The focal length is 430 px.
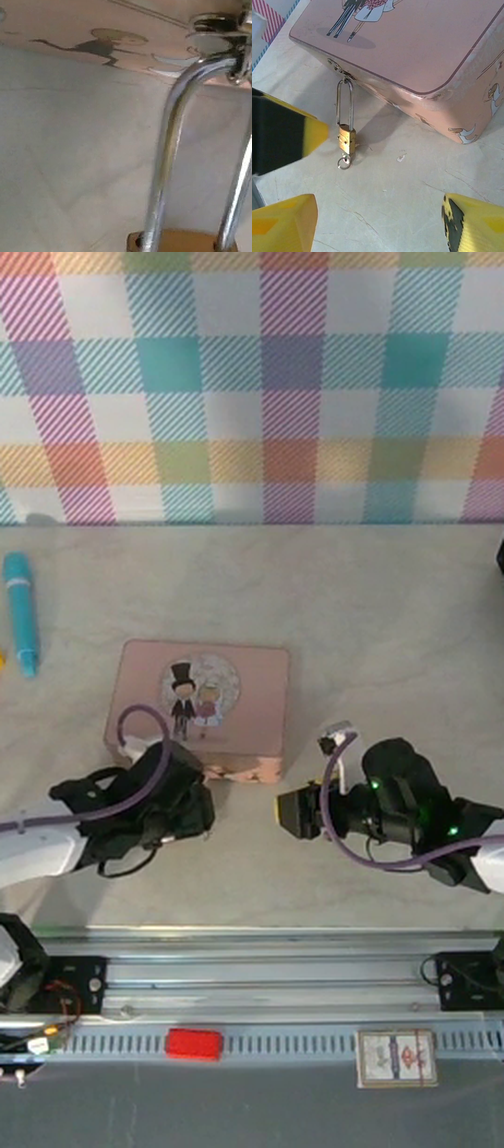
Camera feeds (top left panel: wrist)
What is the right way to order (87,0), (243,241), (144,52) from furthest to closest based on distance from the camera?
(243,241) > (144,52) > (87,0)

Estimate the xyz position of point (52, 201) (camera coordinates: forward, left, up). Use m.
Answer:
(0.127, 0.021, -0.022)

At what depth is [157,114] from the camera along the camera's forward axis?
0.136 m

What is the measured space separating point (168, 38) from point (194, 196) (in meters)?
0.061

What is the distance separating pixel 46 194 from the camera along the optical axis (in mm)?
126

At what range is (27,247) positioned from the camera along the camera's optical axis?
0.406ft

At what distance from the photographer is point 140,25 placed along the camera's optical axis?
0.289 ft

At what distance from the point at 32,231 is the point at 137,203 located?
3.3cm

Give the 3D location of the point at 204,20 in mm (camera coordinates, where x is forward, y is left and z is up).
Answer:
(79, -14, 19)

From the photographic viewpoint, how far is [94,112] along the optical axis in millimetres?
132

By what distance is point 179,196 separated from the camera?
13.5 centimetres

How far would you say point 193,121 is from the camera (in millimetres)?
139

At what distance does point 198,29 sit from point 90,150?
0.059 m

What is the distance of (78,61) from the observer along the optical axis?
132 mm

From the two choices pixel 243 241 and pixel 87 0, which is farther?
pixel 243 241

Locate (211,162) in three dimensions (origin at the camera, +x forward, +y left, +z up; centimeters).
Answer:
(13.9, -2.8, -1.2)

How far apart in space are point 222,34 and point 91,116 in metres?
0.059

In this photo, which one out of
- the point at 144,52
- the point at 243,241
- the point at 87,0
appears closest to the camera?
the point at 87,0

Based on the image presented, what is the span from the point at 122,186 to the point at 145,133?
0.70 inches

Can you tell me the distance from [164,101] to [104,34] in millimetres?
44

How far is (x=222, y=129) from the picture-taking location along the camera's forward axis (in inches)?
5.54
